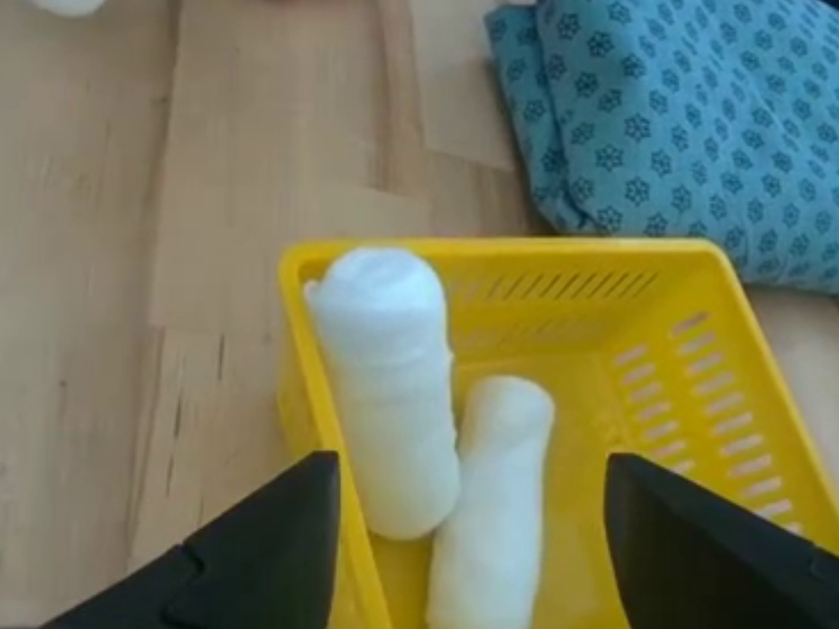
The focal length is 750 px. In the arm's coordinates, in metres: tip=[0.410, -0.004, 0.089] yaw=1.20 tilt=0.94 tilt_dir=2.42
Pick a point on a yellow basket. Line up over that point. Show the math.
Yellow basket: pixel (609, 394)
Where the gripper would land: (371, 547)
Gap right in the picture ≈ 0.111 m
Gap up in the picture ≈ 0.077 m
Picture right, in the arm's axes = (cos(yaw), sin(yaw)) = (cos(1.20), sin(1.20)) = (0.362, 0.932)
Picture up, in the arm's axes = (-sin(yaw), cos(yaw)) = (-0.932, 0.362)
Move = gap right × picture right + gap up × picture up = 0.111 × (0.362, 0.932) + 0.077 × (-0.932, 0.362) = (-0.032, 0.131) m
Goal = tip + move = (0.410, -0.004) + (-0.032, 0.131) = (0.378, 0.127) m
Distance to move = √((-0.032)² + 0.131²) = 0.135 m
Lined up before the move (within 0.02 m)? 0.135 ≥ 0.02, so no
